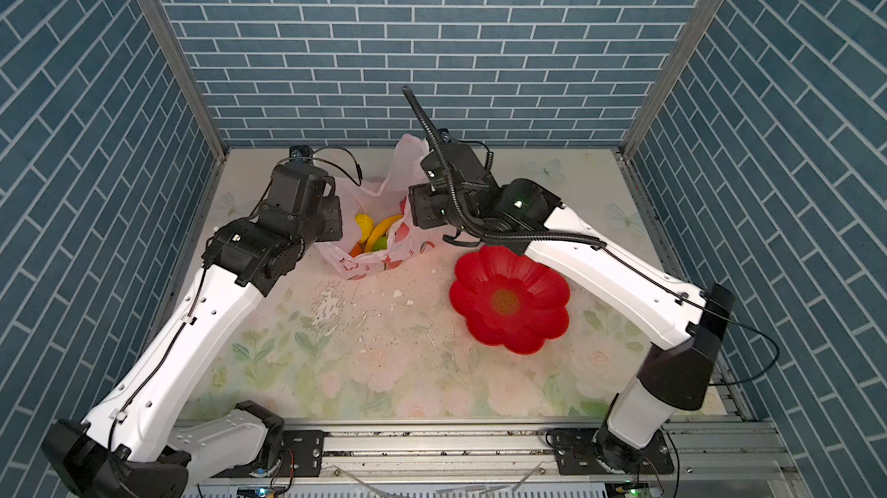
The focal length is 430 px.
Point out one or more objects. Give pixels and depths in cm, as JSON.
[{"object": "aluminium base rail", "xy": [517, 474], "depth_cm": 74.2}]
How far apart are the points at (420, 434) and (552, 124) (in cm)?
85.0
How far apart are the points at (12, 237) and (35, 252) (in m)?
0.045
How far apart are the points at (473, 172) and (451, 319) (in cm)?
48.3
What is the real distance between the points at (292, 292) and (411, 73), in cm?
59.7
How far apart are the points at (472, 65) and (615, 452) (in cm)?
83.1
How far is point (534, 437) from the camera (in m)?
0.787
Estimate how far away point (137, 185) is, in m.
0.888
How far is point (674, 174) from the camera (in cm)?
106.9
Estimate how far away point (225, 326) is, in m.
0.450
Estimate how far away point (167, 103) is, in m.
1.017
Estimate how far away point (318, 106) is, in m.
1.161
